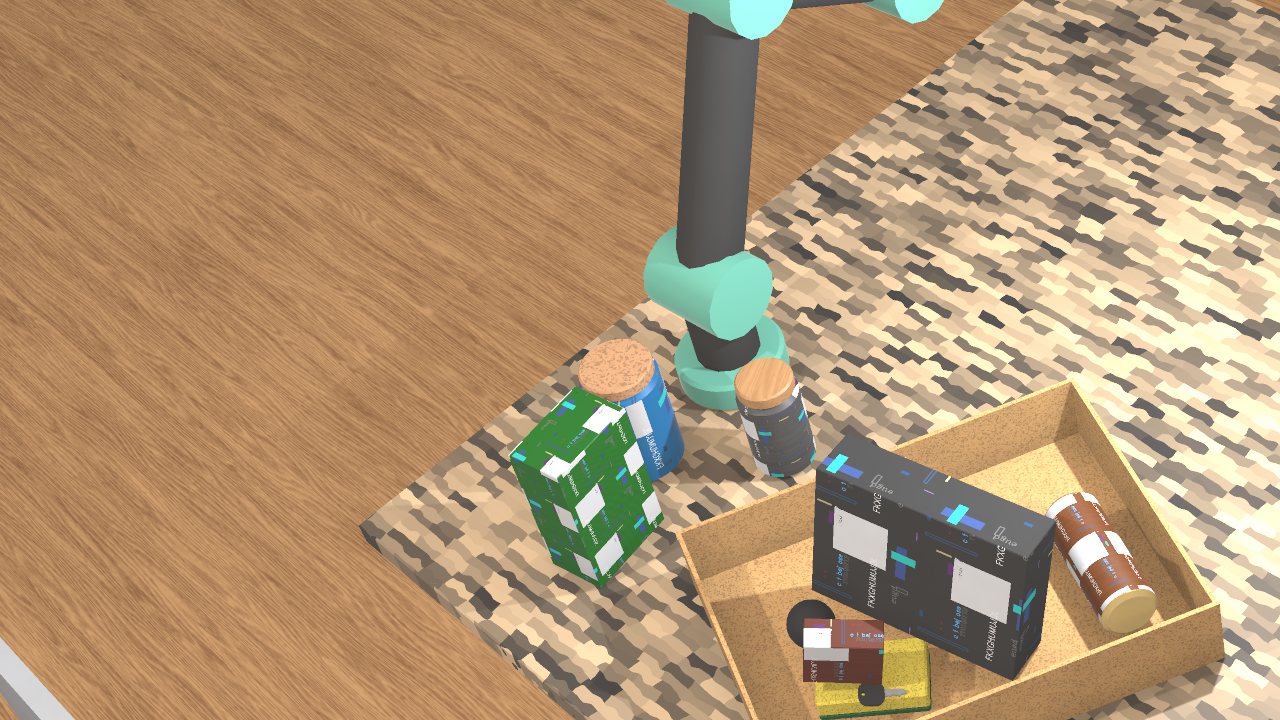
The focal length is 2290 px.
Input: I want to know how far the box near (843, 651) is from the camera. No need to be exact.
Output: Approximately 196 cm.
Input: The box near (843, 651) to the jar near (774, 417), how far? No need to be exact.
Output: Approximately 29 cm.
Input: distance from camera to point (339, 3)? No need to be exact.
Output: Approximately 431 cm.
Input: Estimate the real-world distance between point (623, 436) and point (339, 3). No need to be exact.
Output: Approximately 236 cm.
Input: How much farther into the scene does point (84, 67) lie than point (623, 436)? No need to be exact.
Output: Approximately 223 cm.
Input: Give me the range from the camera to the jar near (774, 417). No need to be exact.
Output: Approximately 217 cm.
